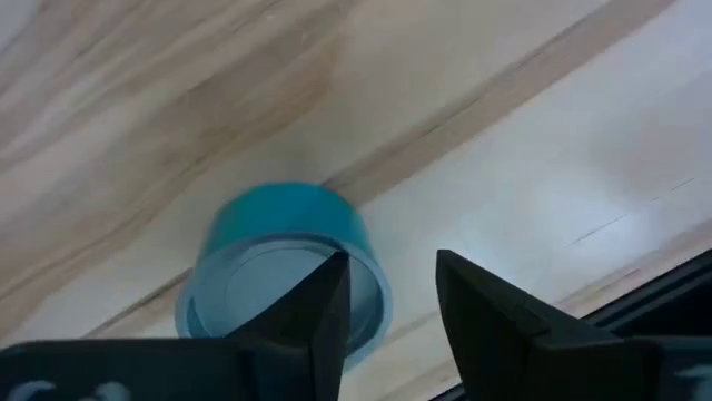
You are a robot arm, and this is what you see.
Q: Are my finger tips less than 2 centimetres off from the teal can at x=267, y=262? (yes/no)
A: no
